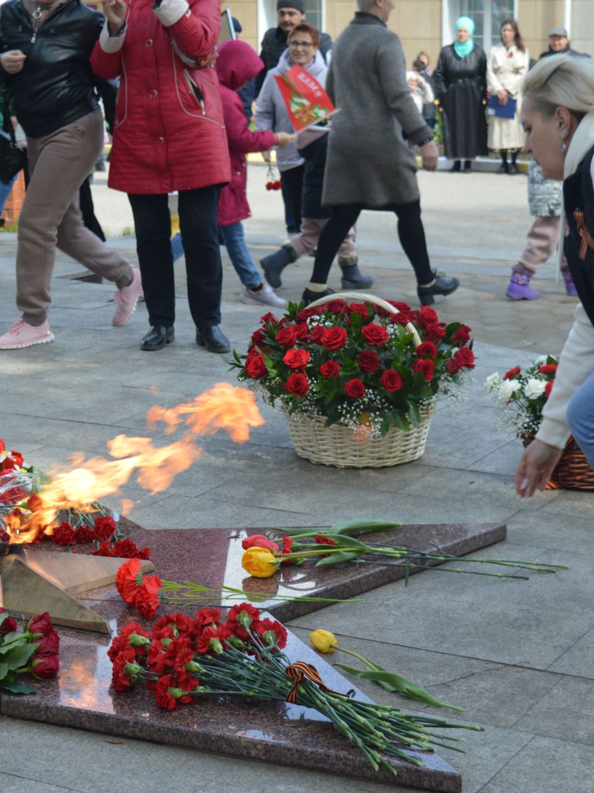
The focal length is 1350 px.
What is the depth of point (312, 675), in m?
3.125
